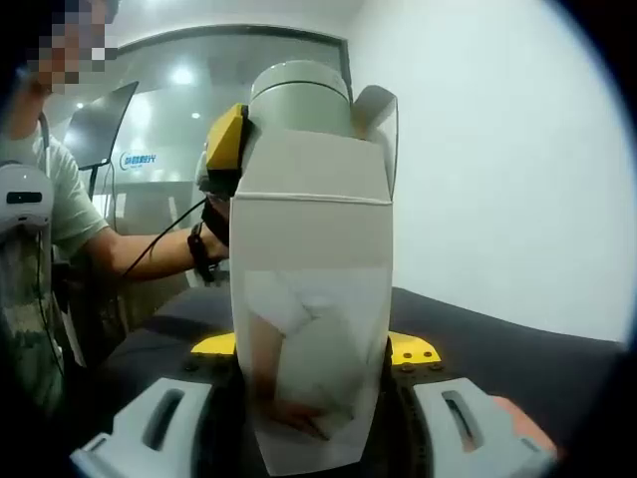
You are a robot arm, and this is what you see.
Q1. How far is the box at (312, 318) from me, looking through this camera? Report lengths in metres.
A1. Roughly 0.074 m.

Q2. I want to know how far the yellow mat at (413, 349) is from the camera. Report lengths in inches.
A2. Somewhere near 3.2 in.

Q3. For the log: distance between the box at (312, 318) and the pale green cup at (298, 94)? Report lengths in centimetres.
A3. Around 10.5 cm.

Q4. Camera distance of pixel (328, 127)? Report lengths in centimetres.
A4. It's roughly 9.2 cm from the lens.

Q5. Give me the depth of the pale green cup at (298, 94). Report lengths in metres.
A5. Somewhere near 0.090 m.

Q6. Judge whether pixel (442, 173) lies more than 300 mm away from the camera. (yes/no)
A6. yes

